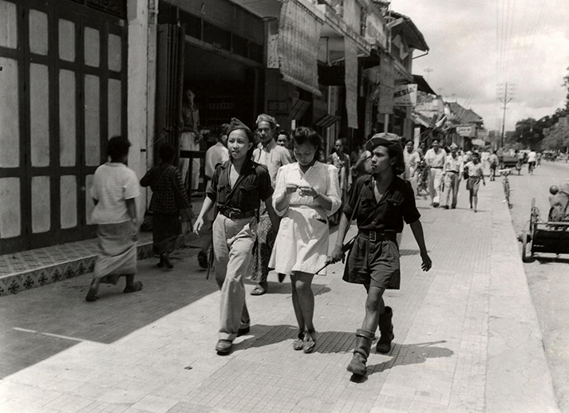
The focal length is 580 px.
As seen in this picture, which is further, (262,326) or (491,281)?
(491,281)

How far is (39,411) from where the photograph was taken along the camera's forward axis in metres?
3.29

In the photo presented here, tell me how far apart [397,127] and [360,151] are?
55.0 ft

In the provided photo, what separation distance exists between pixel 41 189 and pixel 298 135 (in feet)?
13.3

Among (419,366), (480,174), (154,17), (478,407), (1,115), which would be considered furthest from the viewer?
(480,174)

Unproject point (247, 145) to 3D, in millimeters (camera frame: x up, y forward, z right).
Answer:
(475, 4517, -285)

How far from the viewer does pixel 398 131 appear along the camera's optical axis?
32.0 metres

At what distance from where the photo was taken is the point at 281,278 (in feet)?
19.9

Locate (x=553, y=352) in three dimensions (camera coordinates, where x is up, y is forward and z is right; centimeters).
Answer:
(-126, 502, 232)

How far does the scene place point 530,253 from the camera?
9527mm

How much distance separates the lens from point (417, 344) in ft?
15.2

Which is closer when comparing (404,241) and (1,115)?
(1,115)

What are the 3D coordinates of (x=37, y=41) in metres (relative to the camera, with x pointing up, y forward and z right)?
(1.91, 6.73, -2.86)

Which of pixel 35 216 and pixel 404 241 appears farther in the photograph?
pixel 404 241

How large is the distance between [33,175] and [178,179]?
5.54ft

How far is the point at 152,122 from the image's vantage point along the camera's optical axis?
8679 mm

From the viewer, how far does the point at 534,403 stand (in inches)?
142

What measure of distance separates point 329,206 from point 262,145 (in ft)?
6.71

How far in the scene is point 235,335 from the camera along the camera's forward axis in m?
4.38

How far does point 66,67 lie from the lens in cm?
719

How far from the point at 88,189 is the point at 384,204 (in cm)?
493

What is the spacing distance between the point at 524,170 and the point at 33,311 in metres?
50.0

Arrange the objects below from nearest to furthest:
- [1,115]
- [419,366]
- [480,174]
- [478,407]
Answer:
1. [478,407]
2. [419,366]
3. [1,115]
4. [480,174]
